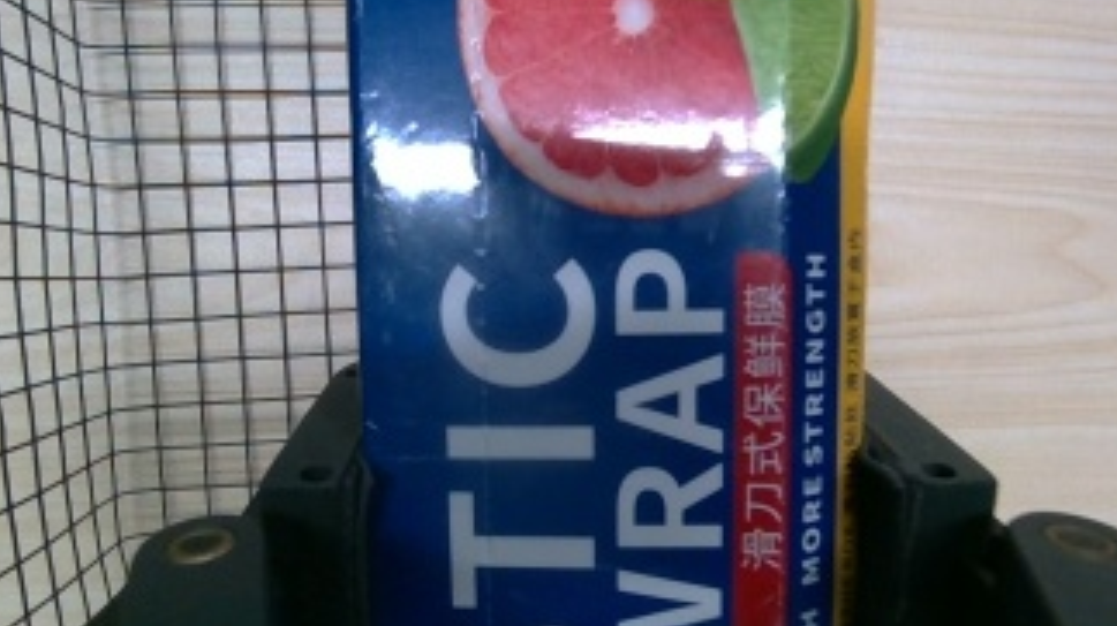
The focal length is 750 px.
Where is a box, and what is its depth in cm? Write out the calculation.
Pixel: (610, 95)
Edge pixels: (361, 357), (859, 357)
Size in the image = 859 − 361 = 498 px
Real size ≈ 4.6 cm
Distance from the camera = focal length × real size / size in the image = 750 × 4.6 / 498 = 6.9 cm
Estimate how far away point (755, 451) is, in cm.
6.8
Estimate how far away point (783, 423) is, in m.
0.068
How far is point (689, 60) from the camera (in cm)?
6.4
